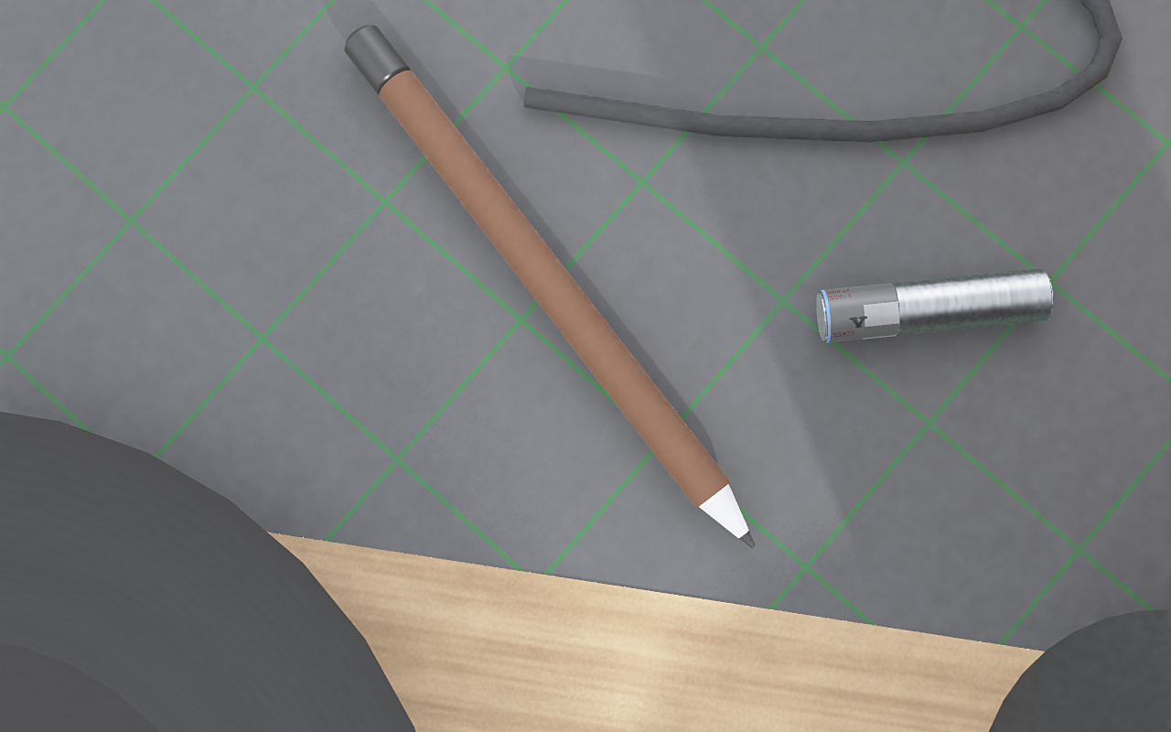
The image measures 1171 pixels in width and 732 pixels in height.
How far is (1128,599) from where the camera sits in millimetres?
243

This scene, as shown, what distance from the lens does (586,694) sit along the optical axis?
0.805ft

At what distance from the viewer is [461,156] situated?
250 millimetres

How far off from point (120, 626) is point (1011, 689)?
0.173 metres

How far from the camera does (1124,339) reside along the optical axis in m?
0.249

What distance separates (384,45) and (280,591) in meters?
0.111

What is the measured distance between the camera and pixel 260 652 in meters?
0.236

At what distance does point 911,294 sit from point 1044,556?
0.058 meters

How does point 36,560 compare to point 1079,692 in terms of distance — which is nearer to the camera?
point 1079,692

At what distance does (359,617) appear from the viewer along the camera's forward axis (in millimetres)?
249

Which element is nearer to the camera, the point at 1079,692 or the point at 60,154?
the point at 1079,692

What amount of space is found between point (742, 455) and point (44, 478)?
136 mm

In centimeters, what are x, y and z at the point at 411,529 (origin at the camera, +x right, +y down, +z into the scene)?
(-3.5, 3.3, 25.1)

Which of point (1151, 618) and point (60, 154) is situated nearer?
point (1151, 618)

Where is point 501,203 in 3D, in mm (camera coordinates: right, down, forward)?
(-17, -32, 249)

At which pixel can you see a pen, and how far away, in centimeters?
[546,279], 24.7 centimeters

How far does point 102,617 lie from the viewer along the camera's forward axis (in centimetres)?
24.2

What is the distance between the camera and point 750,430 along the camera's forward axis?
0.821 ft
